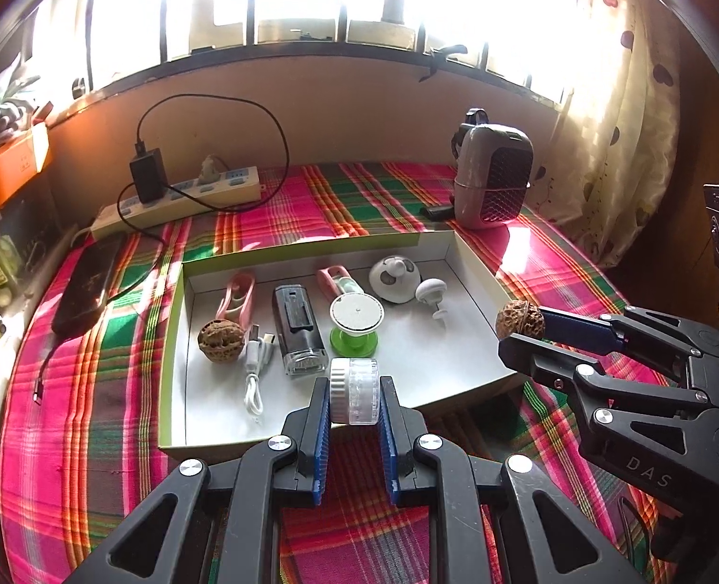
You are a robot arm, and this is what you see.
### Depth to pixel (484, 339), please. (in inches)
8.5 in

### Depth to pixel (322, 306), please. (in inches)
8.9 in

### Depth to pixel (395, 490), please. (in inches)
2.5 in

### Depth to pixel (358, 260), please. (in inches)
9.9 in

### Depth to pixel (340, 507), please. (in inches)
4.9 in

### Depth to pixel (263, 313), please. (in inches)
8.4 in

